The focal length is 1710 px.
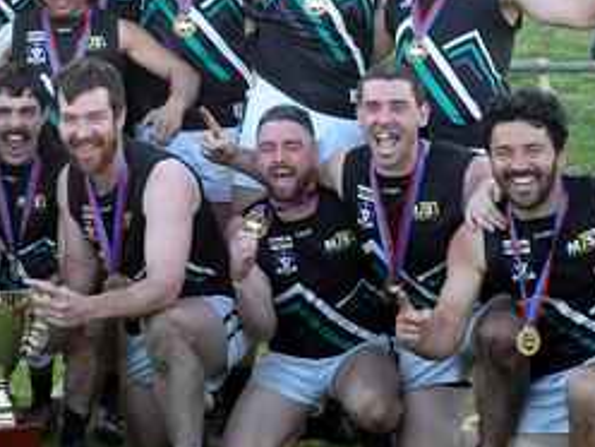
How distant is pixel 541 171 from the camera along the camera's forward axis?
16.8ft

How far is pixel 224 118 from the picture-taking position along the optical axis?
6498 millimetres

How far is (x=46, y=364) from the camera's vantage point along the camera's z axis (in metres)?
6.23

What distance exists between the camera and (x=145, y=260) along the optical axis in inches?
221

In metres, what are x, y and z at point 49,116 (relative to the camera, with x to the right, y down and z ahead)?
(-0.89, -0.38, 6.08)

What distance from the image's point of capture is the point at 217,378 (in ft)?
19.7

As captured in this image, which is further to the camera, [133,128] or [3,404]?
[133,128]

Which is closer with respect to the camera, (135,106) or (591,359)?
(591,359)

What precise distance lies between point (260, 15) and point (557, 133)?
5.18 ft

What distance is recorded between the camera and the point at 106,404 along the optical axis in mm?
6321

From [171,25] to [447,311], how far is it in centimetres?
173

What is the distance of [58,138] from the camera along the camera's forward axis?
19.7ft

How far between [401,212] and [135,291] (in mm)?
916

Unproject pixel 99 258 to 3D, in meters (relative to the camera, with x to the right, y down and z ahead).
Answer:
(-0.66, 0.12, 5.71)

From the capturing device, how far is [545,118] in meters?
5.12

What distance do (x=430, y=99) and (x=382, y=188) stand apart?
20.4 inches

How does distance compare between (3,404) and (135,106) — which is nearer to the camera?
(3,404)

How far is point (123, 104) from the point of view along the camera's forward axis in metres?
5.57

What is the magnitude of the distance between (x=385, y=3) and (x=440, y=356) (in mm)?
1513

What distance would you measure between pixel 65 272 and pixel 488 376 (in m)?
1.43

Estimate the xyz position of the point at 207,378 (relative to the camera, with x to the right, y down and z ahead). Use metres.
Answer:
(-0.31, 0.54, 5.93)
